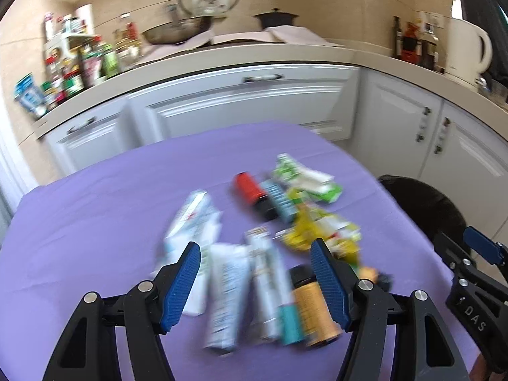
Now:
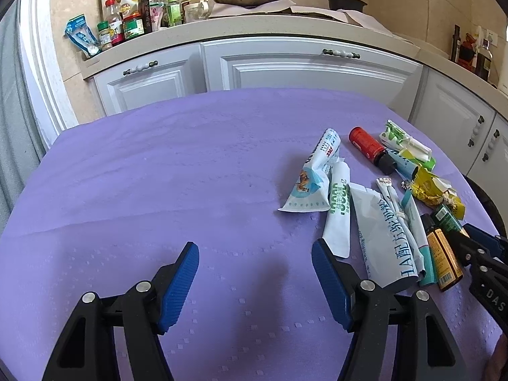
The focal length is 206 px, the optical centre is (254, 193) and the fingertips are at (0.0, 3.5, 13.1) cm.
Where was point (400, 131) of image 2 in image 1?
[292, 165]
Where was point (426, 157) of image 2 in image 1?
[324, 189]
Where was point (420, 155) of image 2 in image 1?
[315, 188]
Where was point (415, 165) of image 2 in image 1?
[293, 209]
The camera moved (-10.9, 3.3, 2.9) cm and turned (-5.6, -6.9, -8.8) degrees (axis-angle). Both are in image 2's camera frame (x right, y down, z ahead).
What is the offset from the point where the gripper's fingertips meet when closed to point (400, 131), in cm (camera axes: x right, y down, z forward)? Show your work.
Match in image 1: (292, 165)
Lens distortion: too large to triangulate
Depth ≈ 21.2 cm
Right of the camera ≈ 19.1 cm
Down from the camera ≈ -8.2 cm
Offset = (right, down, depth) - fingertips = (19.1, -8.2, 21.2) - (0.0, 3.5, 13.1) = (19.1, -11.7, 8.1) cm
Between the fingers? no
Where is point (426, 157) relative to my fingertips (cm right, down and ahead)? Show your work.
Match in image 1: (324, 189)
Lens distortion: too large to triangulate
Depth ≈ 19.1 cm
Right of the camera ≈ 21.7 cm
Down from the camera ≈ -4.5 cm
Offset = (right, down, depth) - fingertips = (21.7, -4.5, 19.1) - (0.0, 3.5, 13.1) = (21.7, -8.0, 6.0) cm
Between the fingers? no
